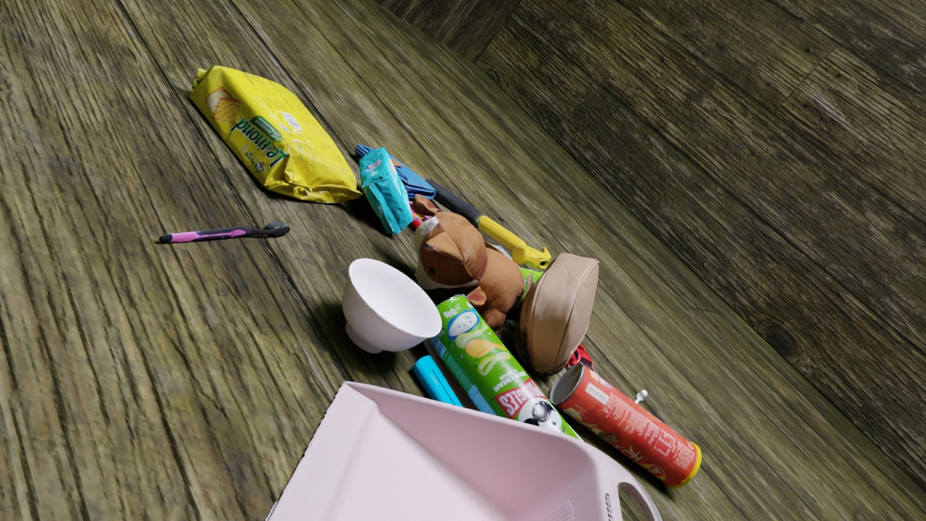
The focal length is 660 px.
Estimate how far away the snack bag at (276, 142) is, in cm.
92.9
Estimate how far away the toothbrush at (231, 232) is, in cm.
70.5
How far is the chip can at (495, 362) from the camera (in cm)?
73.5
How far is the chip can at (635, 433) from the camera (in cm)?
90.9
